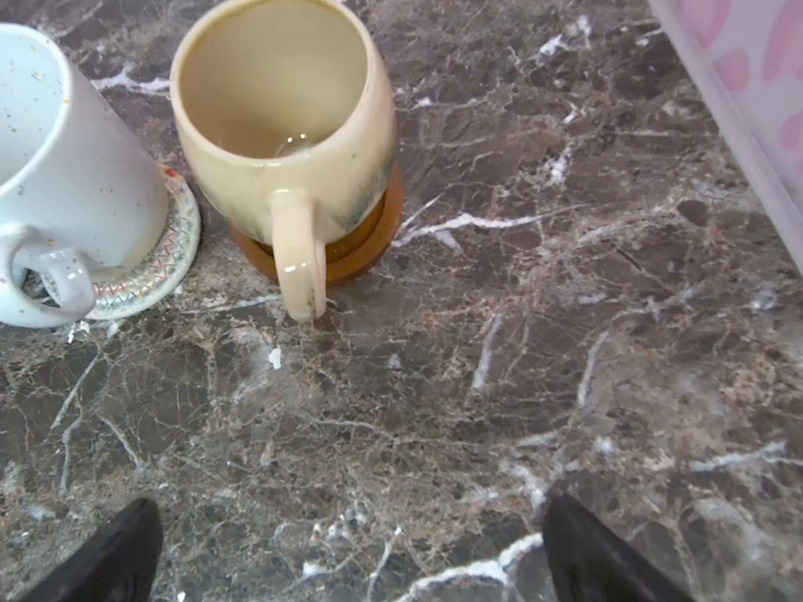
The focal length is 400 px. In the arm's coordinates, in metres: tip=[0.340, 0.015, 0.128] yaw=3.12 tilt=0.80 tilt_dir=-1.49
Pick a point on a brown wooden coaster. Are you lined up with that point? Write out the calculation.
Brown wooden coaster: pixel (354, 252)
Spot straight below the gripper: (368, 474)
Gap right in the picture ≈ -0.005 m
Gap up in the picture ≈ 0.112 m
Picture right, in the arm's axes = (cos(yaw), sin(yaw)) = (cos(3.12), sin(3.12)) = (-1.000, 0.022)
Picture up, in the arm's axes = (-sin(yaw), cos(yaw)) = (-0.022, -1.000)
Move = gap right * picture right + gap up * picture up = -0.005 * (-1.000, 0.022) + 0.112 * (-0.022, -1.000) = (0.003, -0.112) m
Goal = tip + move = (0.340, 0.015) + (0.003, -0.112) = (0.343, -0.097) m
Distance to move = sqrt(0.003^2 + (-0.112)^2) = 0.112 m
Lined up (within 0.02 m)? 0.112 >= 0.02, so no
